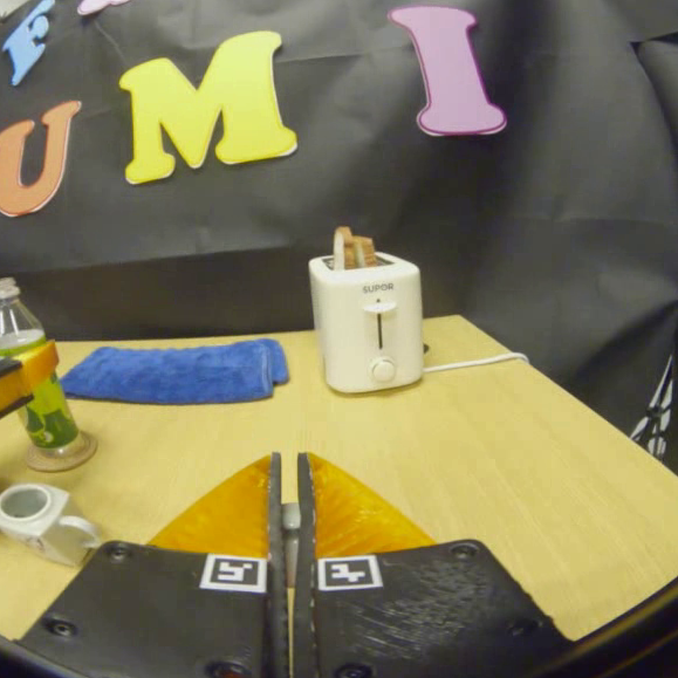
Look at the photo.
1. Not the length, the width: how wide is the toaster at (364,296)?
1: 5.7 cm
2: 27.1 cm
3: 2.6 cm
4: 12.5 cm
4
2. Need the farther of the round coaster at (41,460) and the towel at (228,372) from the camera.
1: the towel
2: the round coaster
1
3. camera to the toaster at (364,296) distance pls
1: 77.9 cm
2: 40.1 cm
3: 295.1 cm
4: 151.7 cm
2
